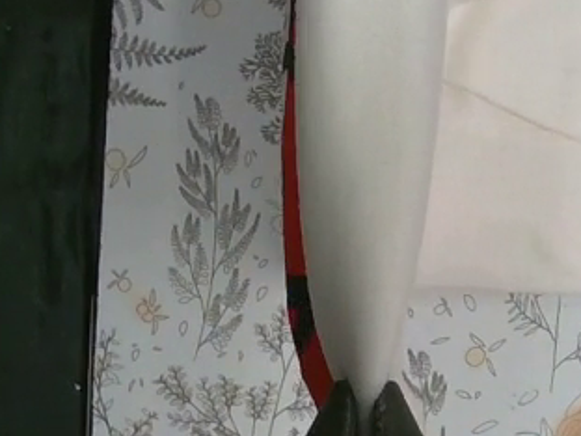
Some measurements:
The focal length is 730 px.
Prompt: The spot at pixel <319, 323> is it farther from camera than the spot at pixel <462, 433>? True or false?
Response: false

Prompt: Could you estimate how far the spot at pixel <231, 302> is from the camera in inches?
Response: 12.6 in

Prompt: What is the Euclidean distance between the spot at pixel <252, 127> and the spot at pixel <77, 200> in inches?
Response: 3.1 in

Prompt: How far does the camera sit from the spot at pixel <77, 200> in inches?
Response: 12.5 in

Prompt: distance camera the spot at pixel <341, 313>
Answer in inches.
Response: 5.4 in

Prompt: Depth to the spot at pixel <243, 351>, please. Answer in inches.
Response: 12.7 in

